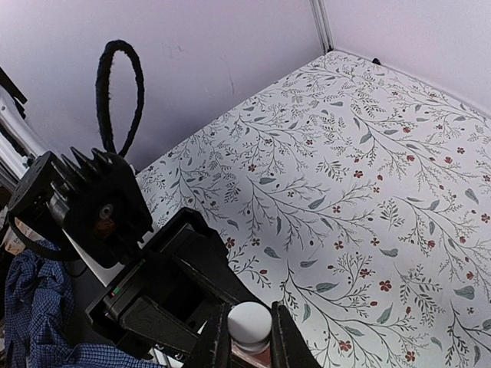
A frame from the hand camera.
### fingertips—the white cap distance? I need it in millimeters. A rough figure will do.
15

